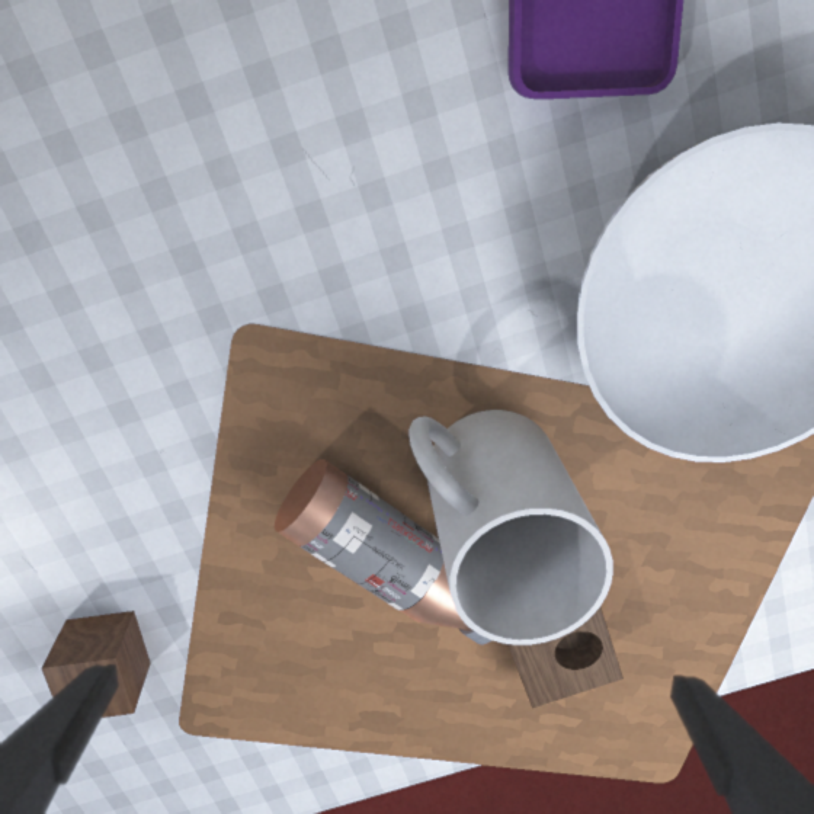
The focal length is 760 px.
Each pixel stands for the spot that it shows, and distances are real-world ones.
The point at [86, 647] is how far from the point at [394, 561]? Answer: 193 millimeters
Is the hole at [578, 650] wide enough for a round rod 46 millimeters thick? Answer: No
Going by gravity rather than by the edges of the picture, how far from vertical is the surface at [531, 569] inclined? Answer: 0°
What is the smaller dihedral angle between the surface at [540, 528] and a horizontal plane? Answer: 90°
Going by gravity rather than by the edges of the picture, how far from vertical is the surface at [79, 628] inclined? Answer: 0°
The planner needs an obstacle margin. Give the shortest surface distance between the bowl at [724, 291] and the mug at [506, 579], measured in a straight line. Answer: 35 millimeters
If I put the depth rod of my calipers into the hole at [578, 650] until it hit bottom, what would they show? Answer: 19 millimeters
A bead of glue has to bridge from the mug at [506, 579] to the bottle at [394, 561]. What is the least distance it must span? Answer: 9 millimeters
